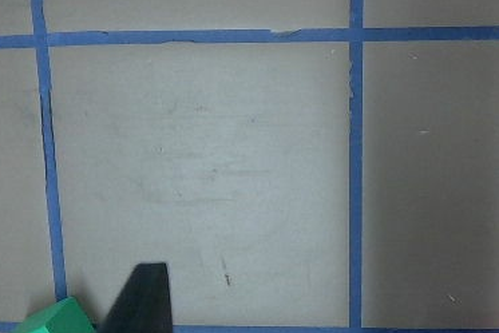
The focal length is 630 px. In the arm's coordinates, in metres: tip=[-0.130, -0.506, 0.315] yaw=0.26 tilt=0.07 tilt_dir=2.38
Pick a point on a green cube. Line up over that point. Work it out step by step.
Green cube: at (62, 321)
Where the gripper would land: (352, 110)
Error right in the image ≈ -0.227 m
Error up in the image ≈ -0.162 m
Image right, in the arm's axes = (cos(yaw), sin(yaw)) = (cos(0.26), sin(0.26)) = (0.966, 0.257)
Image up, in the arm's axes = (-sin(yaw), cos(yaw)) = (-0.257, 0.966)
Move = error right × image right + error up × image up = -0.227 × (0.966, 0.257) + (-0.162) × (-0.257, 0.966) = (-0.178, -0.215) m
Target = tip + move = (-0.130, -0.506) + (-0.178, -0.215) = (-0.308, -0.721) m
Distance to move = √((-0.178)² + (-0.215)²) = 0.279 m
Lined up before the move (within 0.02 m)? 0.279 ≥ 0.02, so no
